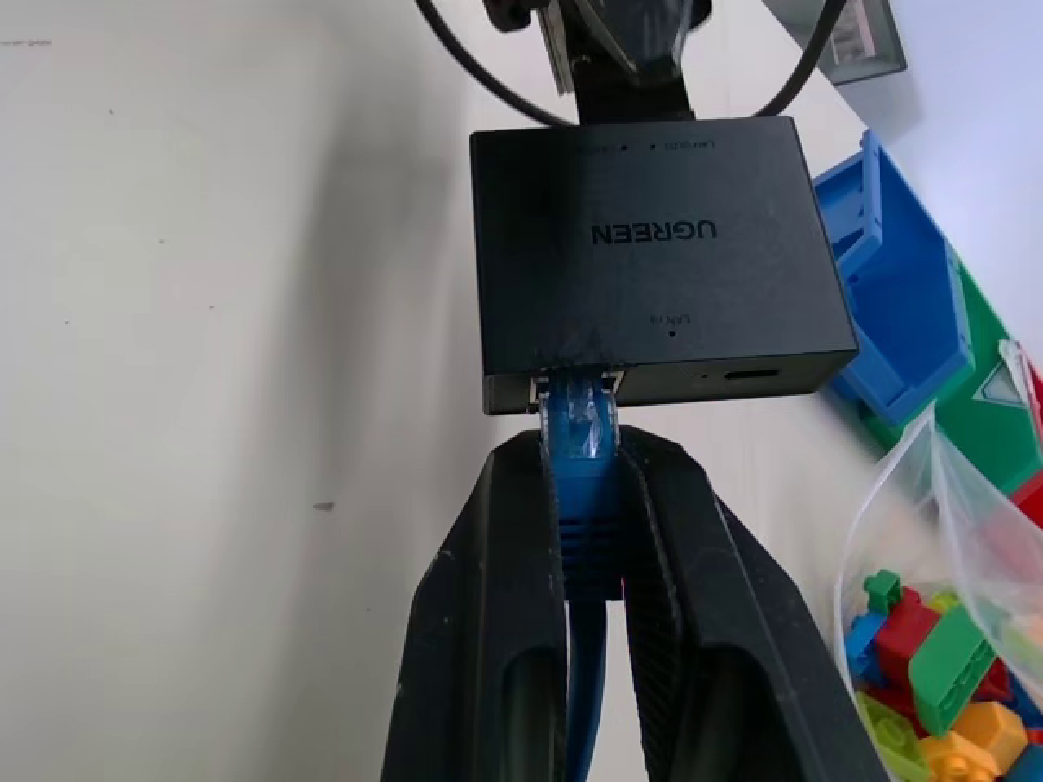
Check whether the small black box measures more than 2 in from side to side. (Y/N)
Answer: Y
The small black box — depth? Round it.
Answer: 4 in
